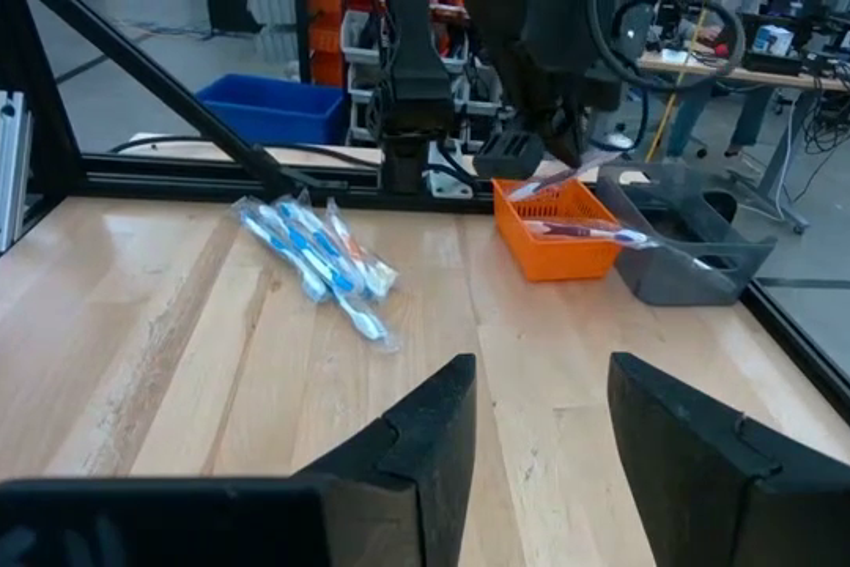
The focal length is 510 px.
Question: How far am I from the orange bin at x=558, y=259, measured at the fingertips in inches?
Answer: approximately 16.1 in

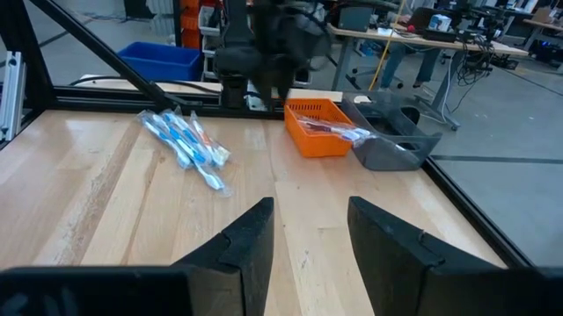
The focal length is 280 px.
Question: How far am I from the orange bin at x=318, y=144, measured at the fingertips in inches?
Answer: approximately 16.0 in

